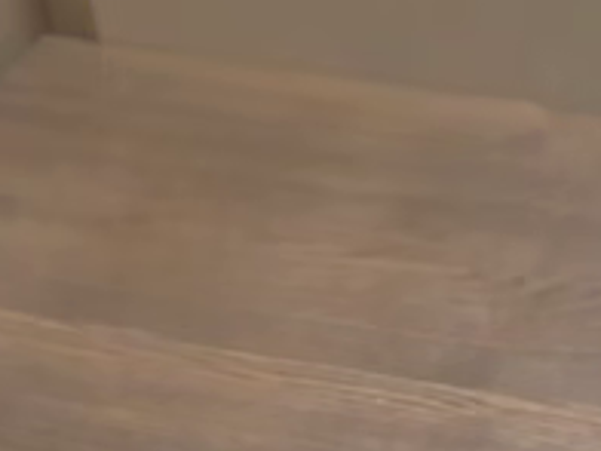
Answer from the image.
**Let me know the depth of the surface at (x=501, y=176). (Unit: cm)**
82.8cm

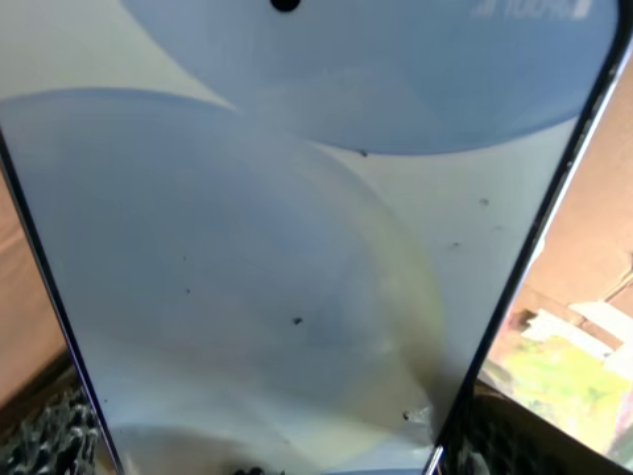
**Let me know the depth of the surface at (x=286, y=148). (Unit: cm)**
5.9cm

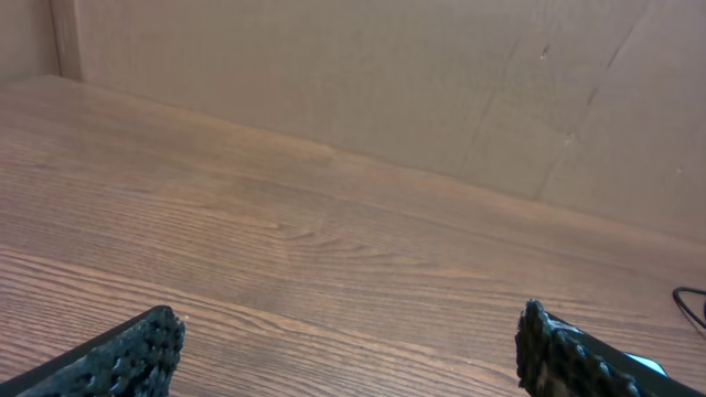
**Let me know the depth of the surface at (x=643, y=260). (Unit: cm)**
53.0cm

